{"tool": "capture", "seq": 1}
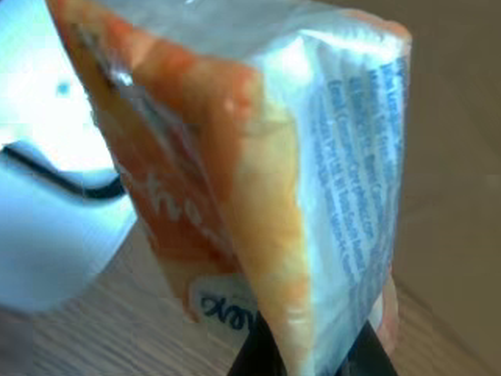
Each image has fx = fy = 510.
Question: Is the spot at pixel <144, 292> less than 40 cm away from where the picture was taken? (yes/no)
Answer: yes

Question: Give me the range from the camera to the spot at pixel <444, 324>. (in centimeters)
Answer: 36.3 cm

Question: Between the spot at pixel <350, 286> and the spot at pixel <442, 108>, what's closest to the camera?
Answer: the spot at pixel <350, 286>

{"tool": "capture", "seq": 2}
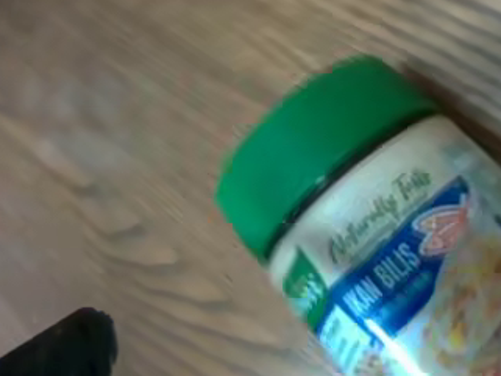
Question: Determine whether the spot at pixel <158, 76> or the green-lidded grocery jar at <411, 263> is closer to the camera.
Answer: the green-lidded grocery jar at <411, 263>

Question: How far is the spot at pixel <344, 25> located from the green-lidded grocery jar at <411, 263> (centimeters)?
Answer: 10.1 cm

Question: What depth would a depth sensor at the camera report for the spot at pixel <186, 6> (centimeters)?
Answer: 22.2 cm

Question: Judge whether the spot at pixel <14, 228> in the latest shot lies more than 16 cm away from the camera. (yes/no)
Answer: yes

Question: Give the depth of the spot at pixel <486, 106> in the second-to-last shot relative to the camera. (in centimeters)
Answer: 23.9 cm

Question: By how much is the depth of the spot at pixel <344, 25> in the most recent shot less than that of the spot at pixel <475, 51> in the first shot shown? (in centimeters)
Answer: 4.6 cm

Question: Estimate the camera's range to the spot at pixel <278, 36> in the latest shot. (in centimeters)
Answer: 19.5 cm

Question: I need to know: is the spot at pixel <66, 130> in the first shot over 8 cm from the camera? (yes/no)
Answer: yes

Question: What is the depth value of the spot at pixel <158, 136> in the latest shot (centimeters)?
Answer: 24.4 cm

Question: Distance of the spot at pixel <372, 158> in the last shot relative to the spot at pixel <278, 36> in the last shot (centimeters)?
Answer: 9.6 cm

